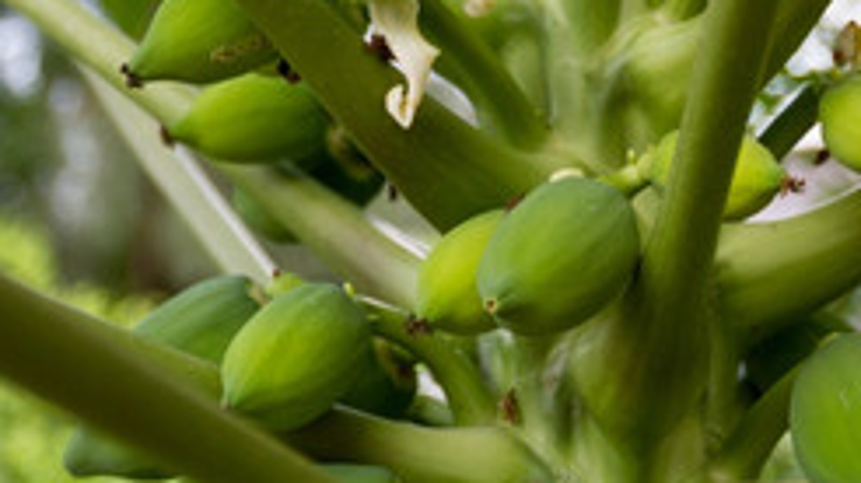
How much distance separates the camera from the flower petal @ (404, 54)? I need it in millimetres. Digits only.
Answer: 695
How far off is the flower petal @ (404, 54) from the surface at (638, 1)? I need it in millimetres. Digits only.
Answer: 85
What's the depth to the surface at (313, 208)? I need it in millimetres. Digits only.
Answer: 763
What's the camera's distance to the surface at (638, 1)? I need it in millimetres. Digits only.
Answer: 753
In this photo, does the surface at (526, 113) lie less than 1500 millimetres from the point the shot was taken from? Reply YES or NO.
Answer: YES
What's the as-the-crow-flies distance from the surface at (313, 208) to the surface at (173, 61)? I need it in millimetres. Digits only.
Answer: 66
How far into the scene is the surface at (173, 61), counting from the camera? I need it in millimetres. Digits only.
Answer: 727
